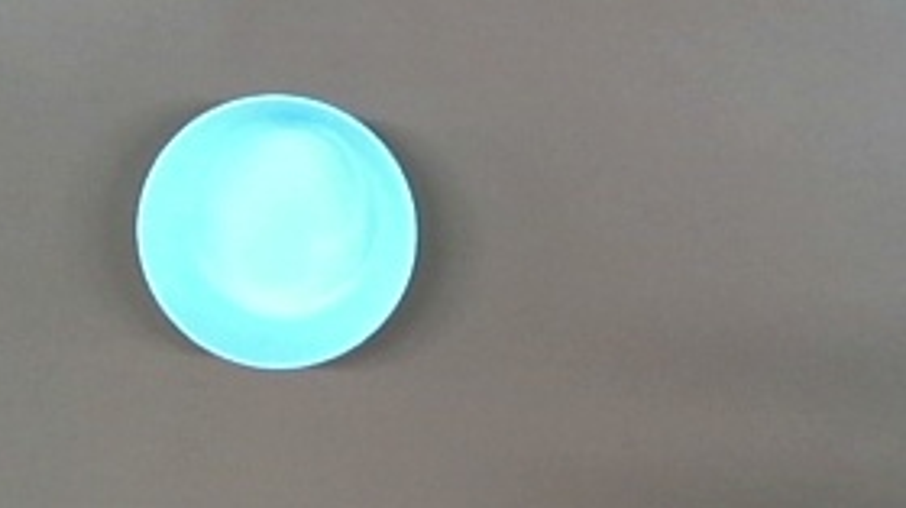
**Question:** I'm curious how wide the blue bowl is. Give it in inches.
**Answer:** 4.8

